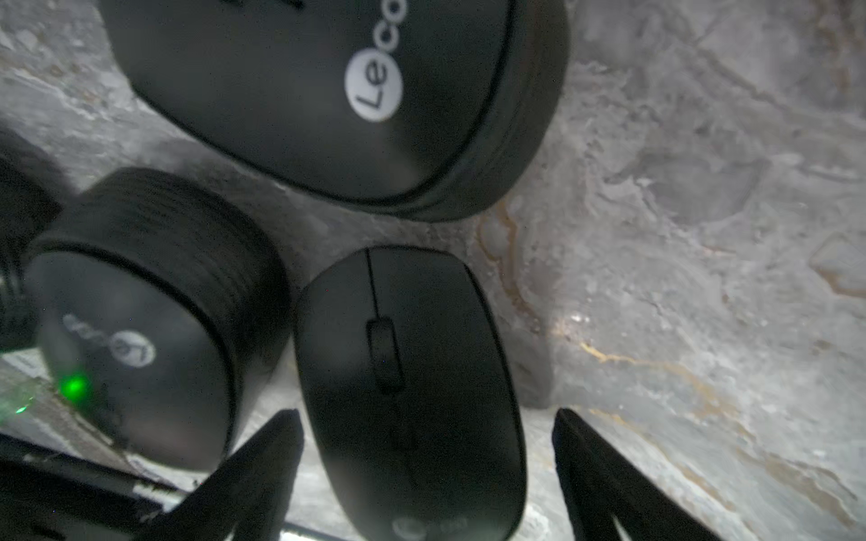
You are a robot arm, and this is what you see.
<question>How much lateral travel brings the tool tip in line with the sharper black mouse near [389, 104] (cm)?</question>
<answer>0.6 to the left</answer>
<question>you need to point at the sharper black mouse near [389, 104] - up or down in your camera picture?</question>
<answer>up</answer>
